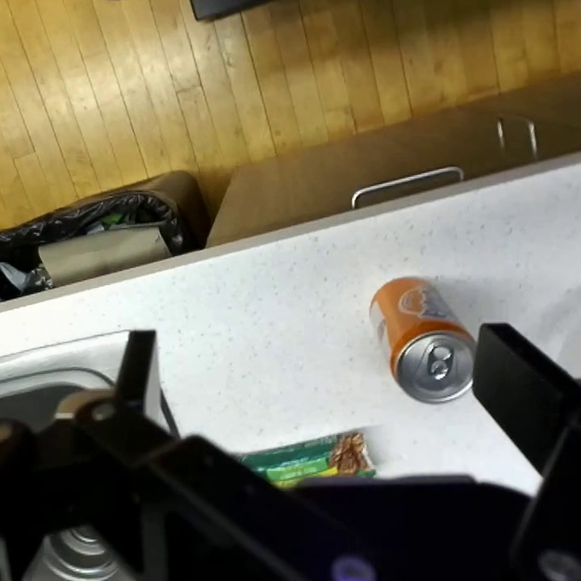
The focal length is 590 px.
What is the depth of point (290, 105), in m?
1.275
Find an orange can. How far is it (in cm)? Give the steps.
Position in the image: (428, 344)
Edges: (390, 364), (454, 315)
Span in pixels = √((454 − 390)² + (364 − 315)²) = 81 px
True span ≈ 5.6 cm
Depth = focal length × true span ÷ span in pixels = 590 × 5.6 ÷ 81 = 40.8 cm
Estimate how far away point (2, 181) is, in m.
1.405
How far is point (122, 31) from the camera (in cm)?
126.1
